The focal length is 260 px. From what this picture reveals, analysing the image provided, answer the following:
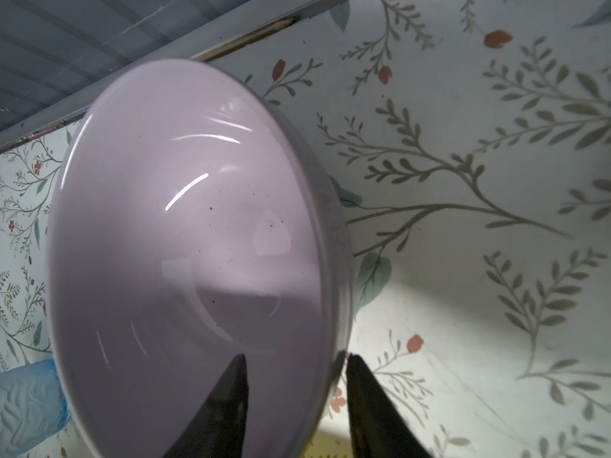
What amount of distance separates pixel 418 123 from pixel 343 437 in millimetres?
148

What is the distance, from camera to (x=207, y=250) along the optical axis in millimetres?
148

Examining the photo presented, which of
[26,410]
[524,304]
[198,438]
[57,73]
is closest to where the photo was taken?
[198,438]

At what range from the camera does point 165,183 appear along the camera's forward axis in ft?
0.461

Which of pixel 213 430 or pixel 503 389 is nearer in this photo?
pixel 213 430

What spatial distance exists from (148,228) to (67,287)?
0.151ft

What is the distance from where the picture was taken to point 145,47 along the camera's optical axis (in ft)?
0.732

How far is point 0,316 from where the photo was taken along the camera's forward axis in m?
0.324

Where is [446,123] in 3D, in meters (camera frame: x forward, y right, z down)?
(0.112, 0.061, -0.043)

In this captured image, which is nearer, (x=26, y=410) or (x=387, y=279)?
(x=387, y=279)

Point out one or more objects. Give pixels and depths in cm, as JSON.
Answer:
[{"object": "lilac bowl", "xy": [184, 258], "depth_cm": 15.1}]

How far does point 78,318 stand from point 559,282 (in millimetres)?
215

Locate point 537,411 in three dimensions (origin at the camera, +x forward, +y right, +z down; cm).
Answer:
(10.0, 8.7, 6.4)

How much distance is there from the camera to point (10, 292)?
1.017 feet

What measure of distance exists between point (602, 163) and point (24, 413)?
41.1 cm

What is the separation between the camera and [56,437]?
265 millimetres

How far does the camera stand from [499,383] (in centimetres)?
10.5

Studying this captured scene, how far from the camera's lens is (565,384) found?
0.318 ft
